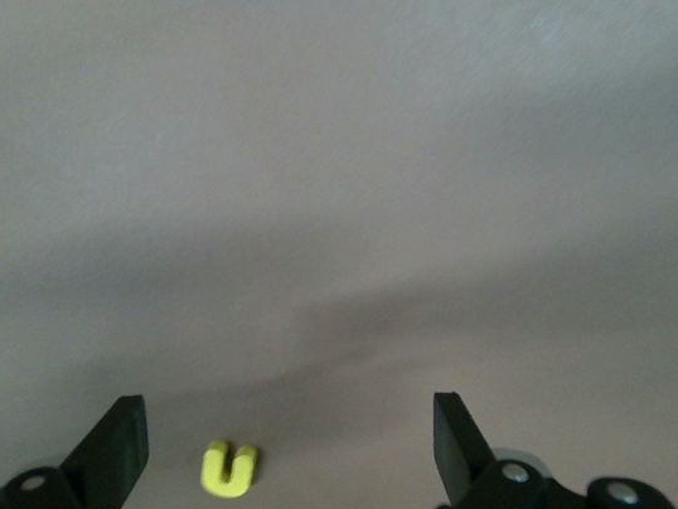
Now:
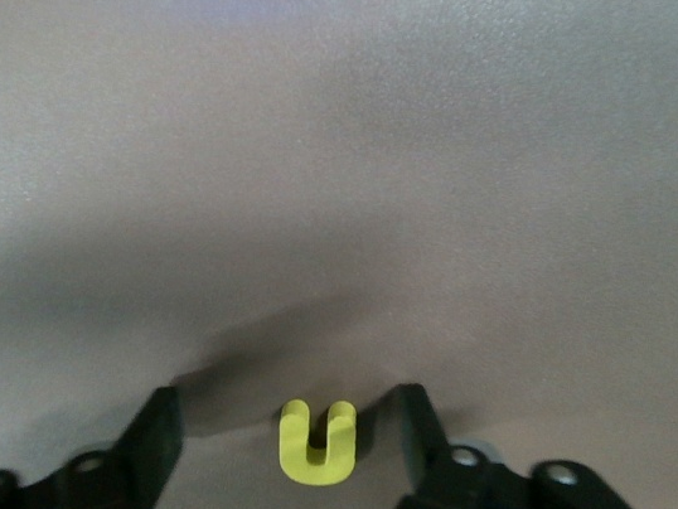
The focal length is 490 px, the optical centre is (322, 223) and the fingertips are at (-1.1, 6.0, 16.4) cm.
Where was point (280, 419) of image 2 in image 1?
[205, 452]
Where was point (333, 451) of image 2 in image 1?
[236, 477]
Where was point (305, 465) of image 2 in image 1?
[217, 483]
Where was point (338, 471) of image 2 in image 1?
[238, 490]
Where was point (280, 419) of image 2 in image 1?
[205, 452]
